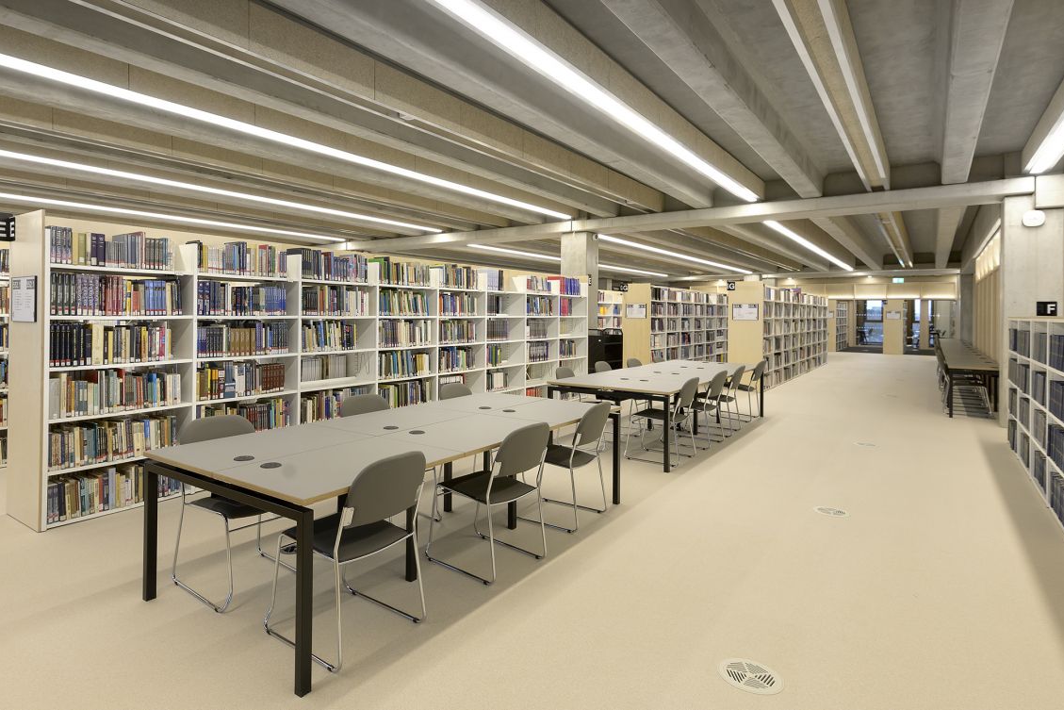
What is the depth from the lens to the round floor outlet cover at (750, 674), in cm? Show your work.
Edge pixels: (719, 666), (782, 687)
Actual size across the line of sight ≈ 27.6 cm
Apparent size = √((782 − 719)² + (687 − 666)²) = 66 px
Focal length ≈ 620 px
Distance = focal length × actual size / apparent size = 620 × 27.6 / 66 = 259.3 cm
